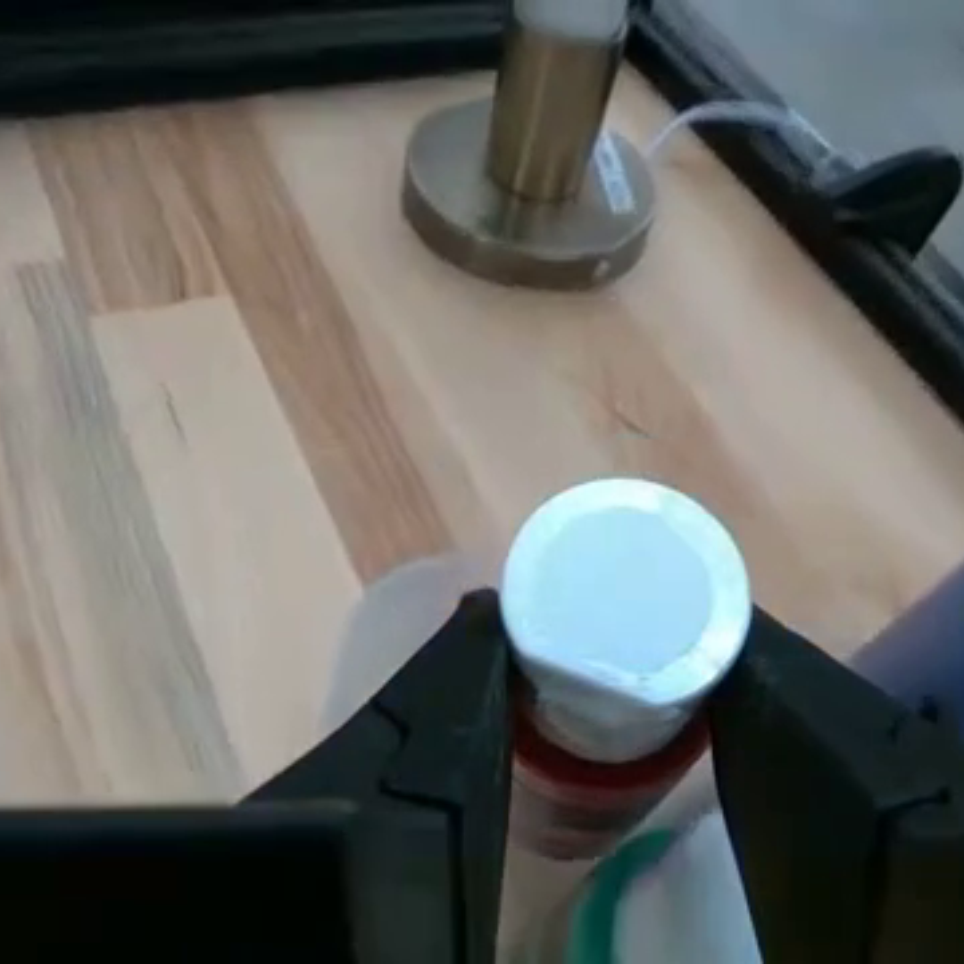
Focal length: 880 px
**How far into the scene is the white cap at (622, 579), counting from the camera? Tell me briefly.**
Relative to the camera, the white cap at (622, 579) sits at a depth of 0.09 m.

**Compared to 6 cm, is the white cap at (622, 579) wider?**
no

